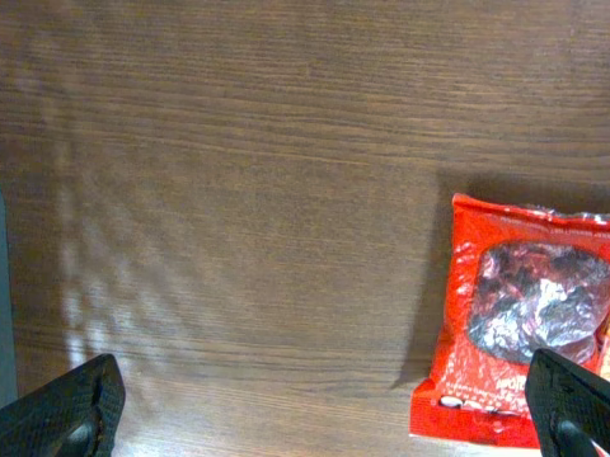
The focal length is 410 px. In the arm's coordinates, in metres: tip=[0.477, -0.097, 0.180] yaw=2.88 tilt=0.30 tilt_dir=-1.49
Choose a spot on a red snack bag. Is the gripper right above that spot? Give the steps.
Red snack bag: pixel (539, 260)
Where the gripper would land: (355, 231)
Error right in the image ≈ 0.110 m
Error up in the image ≈ -0.009 m
Image right, in the arm's axes = (cos(yaw), sin(yaw)) = (cos(2.88), sin(2.88)) = (-0.966, 0.259)
Image up, in the arm's axes = (-sin(yaw), cos(yaw)) = (-0.259, -0.966)
Move = error right * image right + error up * image up = 0.110 * (-0.966, 0.259) + (-0.009) * (-0.259, -0.966) = (-0.104, 0.037) m
Target = tip + move = (0.477, -0.097) + (-0.104, 0.037) = (0.373, -0.060) m
Length of the move = sqrt((-0.104)^2 + 0.037^2) = 0.110 m
Lined up (within 0.02 m)? 0.110 >= 0.02, so no
